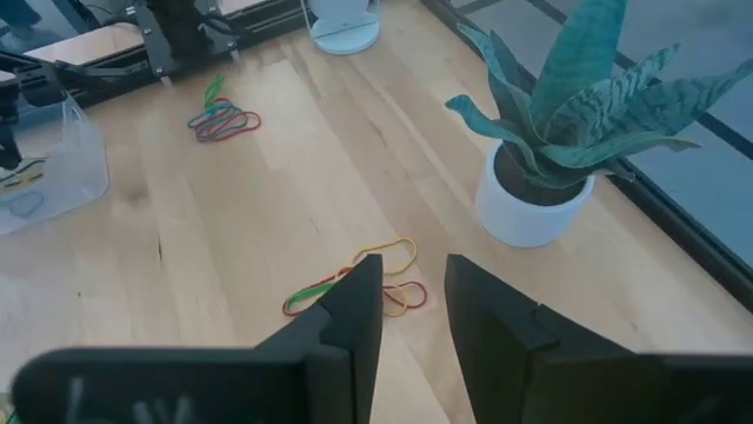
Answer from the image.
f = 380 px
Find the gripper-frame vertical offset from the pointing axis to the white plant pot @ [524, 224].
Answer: Down by 8.4 centimetres.
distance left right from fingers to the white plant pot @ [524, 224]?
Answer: Right by 13.1 centimetres.
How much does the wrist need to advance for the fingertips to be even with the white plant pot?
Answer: 23.7 centimetres.
